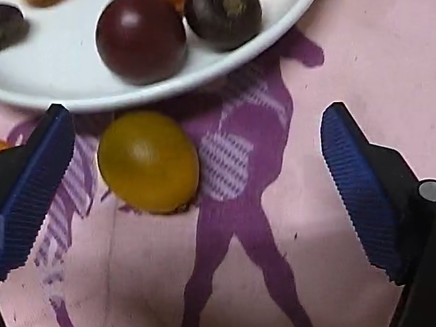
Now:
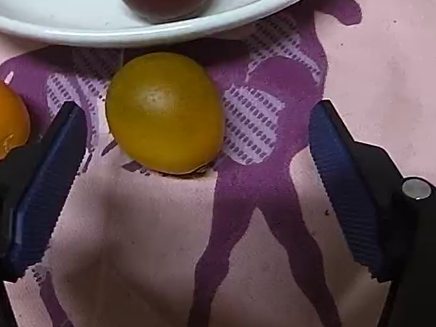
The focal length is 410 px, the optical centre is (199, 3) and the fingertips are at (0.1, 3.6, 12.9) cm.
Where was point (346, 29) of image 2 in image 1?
[310, 71]
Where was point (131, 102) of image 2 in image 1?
[117, 154]
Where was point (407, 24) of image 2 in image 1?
[368, 59]
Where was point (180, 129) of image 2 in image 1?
[160, 175]
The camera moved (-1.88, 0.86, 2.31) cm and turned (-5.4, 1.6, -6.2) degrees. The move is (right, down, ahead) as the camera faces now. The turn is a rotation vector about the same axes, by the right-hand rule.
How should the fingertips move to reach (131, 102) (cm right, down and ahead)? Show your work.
Same point in image 1: (117, 154)
Lens distortion: too large to triangulate
Estimated depth ≈ 12.0 cm
Right of the camera = (x - centre x) · depth / focal length = (131 - 199) · 12.0 / 410 = -2.0 cm
Down from the camera = (y - centre y) · depth / focal length = (102 - 3) · 12.0 / 410 = 2.9 cm
Offset = (right, down, depth) - fingertips = (-2.0, 2.9, 12.0) - (0.1, 3.6, 12.9) = (-2.1, -0.7, -0.9) cm
If I closed now, would that point be between the fingertips? maybe
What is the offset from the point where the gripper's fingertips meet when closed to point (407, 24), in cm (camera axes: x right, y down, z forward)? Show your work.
Same point in image 1: (368, 59)
Lens distortion: too large to triangulate
Estimated depth ≈ 16.4 cm
Right of the camera ≈ 9.2 cm
Down from the camera ≈ 0.9 cm
Offset = (right, down, depth) - fingertips = (9.2, 0.9, 16.4) - (0.1, 3.6, 12.9) = (9.1, -2.7, 3.5) cm
If I closed now, would that point be between the fingertips? no
